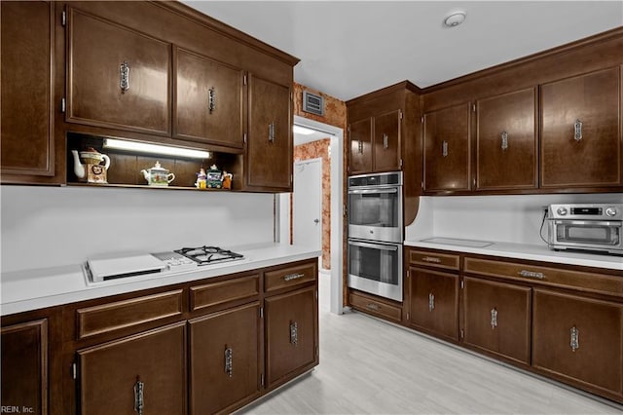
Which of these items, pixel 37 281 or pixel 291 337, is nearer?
pixel 37 281

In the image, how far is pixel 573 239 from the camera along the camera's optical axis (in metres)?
2.32

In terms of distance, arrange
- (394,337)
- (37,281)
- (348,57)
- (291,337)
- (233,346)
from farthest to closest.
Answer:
1. (394,337)
2. (348,57)
3. (291,337)
4. (233,346)
5. (37,281)

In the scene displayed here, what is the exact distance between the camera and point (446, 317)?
9.15ft

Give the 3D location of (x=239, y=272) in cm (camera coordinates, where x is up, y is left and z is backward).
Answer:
(-40, 44, -182)

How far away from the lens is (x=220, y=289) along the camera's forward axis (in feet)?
5.69

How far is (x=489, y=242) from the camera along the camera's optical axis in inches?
118

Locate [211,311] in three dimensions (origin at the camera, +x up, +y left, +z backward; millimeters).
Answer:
(-604, 581, -1708)

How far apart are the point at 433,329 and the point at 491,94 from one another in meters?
2.32

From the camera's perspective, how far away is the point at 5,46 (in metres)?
1.30

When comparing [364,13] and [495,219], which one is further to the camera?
[495,219]

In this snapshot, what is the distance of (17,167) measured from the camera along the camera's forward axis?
134cm

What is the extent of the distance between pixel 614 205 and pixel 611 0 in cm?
135

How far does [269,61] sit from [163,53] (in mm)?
803

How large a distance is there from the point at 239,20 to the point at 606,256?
3118 mm

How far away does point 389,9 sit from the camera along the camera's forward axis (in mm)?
1879

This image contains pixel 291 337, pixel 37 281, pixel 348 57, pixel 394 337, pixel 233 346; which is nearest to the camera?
pixel 37 281

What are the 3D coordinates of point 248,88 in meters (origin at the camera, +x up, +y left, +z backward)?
(0.89, 0.47, -2.18)

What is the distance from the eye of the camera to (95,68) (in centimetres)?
154

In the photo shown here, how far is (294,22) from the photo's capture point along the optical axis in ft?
6.66

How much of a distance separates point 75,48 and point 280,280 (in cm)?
173

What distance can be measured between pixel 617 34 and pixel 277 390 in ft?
11.6
